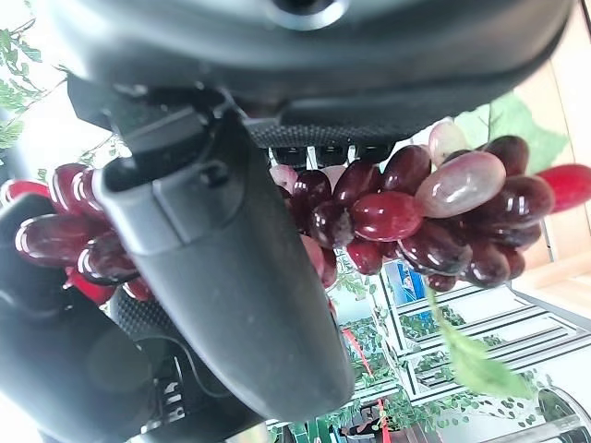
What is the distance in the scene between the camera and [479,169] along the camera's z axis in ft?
0.302

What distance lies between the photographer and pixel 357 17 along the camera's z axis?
1.61 inches

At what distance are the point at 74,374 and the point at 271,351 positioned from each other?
0.297ft

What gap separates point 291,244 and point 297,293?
0.53 inches

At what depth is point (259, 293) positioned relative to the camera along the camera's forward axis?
0.216 ft

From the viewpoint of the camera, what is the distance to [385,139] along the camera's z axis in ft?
0.268

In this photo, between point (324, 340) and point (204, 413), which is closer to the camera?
point (324, 340)

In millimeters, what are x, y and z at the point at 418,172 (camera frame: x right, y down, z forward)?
(43, -19, 97)

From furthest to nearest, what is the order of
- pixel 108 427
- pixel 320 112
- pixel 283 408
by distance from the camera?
pixel 108 427
pixel 283 408
pixel 320 112

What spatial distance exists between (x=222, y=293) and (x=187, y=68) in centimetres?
4.5

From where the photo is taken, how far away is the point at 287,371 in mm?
78

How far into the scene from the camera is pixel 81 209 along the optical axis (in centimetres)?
9.4

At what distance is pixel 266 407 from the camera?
0.082m

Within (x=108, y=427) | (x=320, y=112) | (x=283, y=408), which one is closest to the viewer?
(x=320, y=112)

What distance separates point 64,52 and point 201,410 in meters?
0.150

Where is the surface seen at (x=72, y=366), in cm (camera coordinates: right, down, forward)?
(-8.6, 5.4, 10.7)

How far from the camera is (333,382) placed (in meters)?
0.087

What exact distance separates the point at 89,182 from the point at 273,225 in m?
0.066

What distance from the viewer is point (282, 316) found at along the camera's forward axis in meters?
0.071

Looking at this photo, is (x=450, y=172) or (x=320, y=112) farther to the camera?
(x=450, y=172)

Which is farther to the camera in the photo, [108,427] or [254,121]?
[108,427]

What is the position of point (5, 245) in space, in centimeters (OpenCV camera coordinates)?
(-10.3, 0.6, 9.7)

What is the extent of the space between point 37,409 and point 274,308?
10.2cm
